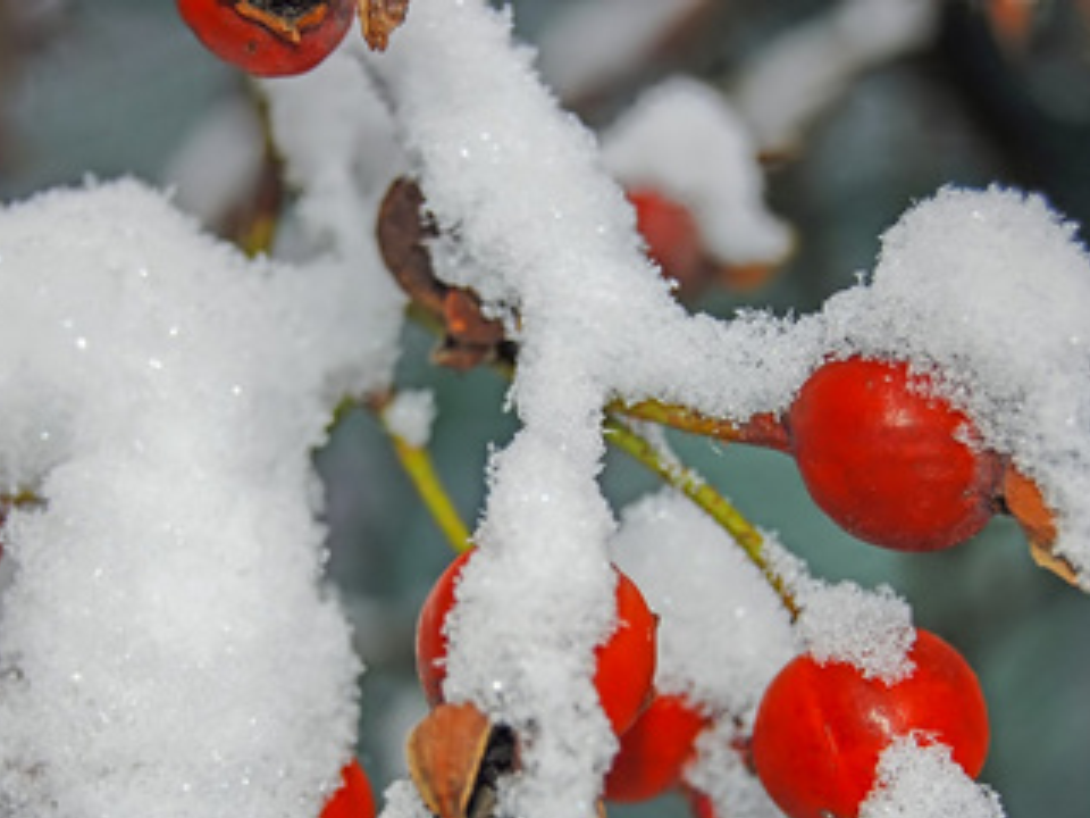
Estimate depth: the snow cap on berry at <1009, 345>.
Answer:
12.5 centimetres
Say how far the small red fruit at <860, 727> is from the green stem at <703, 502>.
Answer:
1.7 centimetres
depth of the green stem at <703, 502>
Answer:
14.0 centimetres
